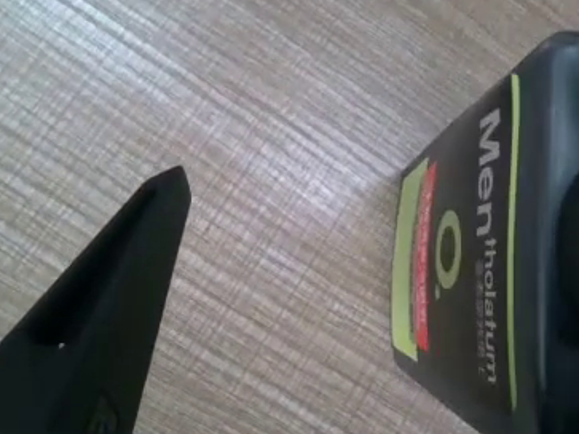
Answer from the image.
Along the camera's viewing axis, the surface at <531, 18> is 0.18 m out.
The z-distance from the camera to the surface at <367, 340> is 0.16 m.
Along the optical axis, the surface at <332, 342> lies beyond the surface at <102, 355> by 0.08 m.
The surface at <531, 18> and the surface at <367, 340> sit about 0.13 m from each other.
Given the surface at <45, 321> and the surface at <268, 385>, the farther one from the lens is the surface at <268, 385>.
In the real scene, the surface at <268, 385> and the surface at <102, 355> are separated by 0.08 m, point to point.
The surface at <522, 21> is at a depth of 0.18 m.
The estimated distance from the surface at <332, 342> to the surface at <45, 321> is 0.10 m.
